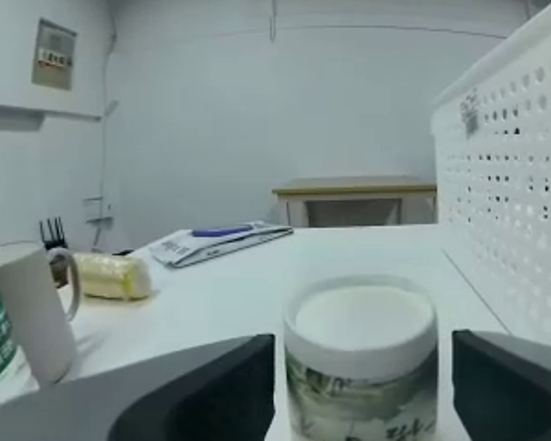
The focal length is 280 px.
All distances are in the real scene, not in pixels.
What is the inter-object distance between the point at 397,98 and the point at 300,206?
1325 millimetres

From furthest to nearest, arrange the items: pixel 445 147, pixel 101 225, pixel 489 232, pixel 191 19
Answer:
pixel 101 225 → pixel 191 19 → pixel 445 147 → pixel 489 232

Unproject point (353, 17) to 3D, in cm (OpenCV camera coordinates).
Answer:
(60.6, -185.5, 208.9)

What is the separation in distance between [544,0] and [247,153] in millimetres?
3579

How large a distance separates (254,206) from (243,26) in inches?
66.73

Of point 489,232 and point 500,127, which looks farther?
point 489,232

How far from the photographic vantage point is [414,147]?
7.275 feet

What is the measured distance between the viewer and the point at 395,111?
7.176ft

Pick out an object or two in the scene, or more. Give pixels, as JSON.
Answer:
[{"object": "white paper cup", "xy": [360, 401]}]

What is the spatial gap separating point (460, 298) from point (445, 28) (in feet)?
9.30

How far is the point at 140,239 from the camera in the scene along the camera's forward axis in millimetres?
2986

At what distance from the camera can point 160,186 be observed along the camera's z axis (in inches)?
110.61

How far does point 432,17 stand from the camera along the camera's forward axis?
190.5cm

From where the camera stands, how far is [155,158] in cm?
276.1

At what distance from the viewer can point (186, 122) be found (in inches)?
103.09

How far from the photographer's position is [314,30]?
2.19 m

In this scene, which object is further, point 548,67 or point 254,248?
point 254,248

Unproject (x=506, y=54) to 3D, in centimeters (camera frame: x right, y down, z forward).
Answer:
(13.9, -10.8, 11.7)
